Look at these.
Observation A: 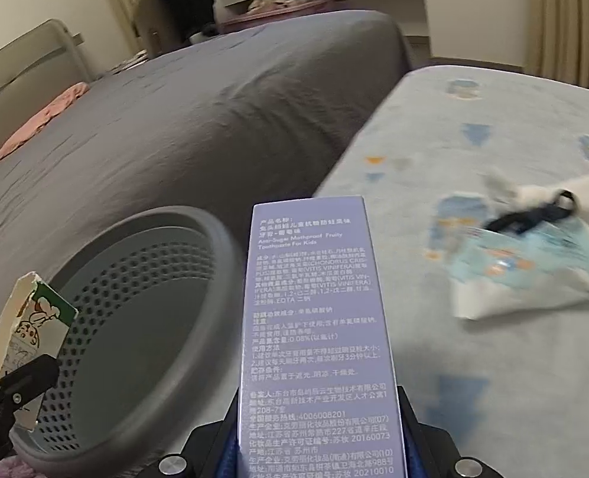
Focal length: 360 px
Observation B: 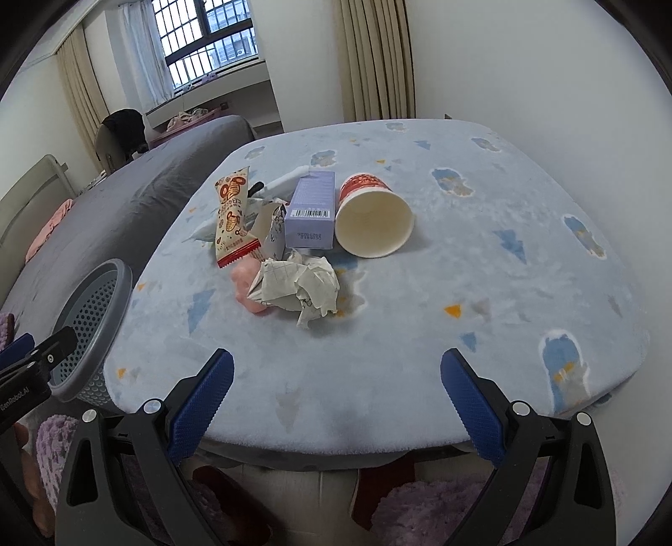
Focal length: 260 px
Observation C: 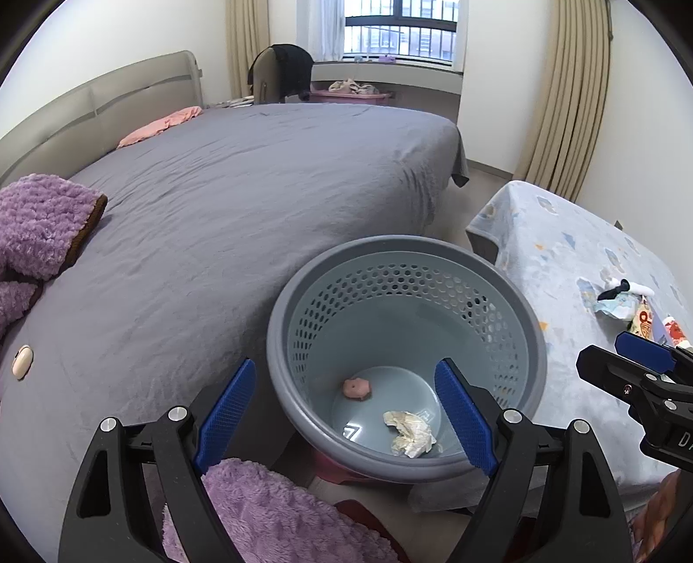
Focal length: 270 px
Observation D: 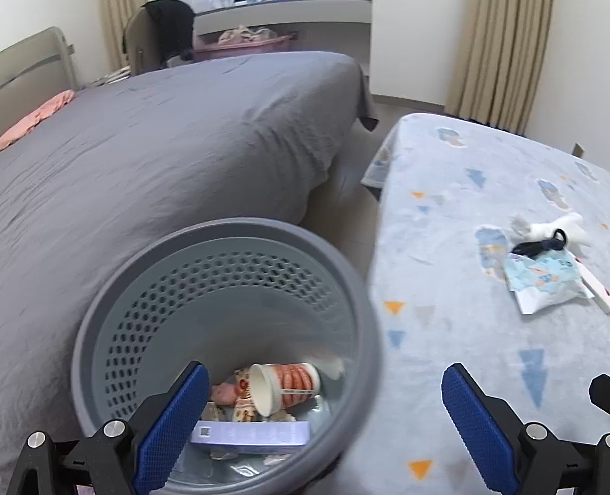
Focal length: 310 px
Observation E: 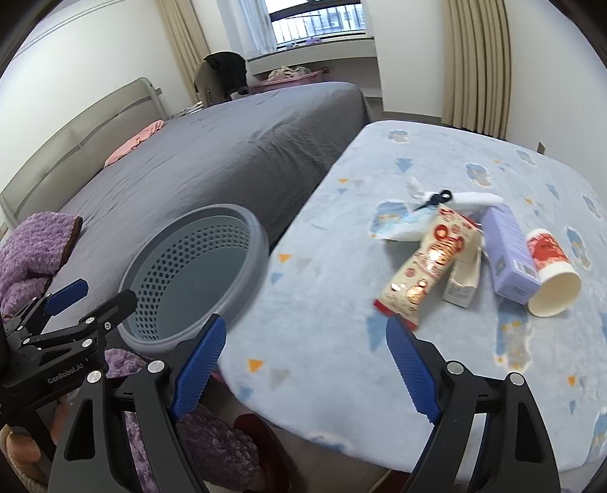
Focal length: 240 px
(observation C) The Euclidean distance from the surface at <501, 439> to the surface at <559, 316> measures 29 cm.
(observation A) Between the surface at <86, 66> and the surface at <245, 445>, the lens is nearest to the surface at <245, 445>.
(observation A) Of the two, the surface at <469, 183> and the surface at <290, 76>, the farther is the surface at <290, 76>.
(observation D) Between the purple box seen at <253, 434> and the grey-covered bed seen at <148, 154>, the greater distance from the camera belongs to the grey-covered bed.
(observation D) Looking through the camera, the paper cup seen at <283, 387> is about 37 cm away.
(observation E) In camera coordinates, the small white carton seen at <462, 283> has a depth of 18 cm.
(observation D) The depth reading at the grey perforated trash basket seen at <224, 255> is 34 cm.
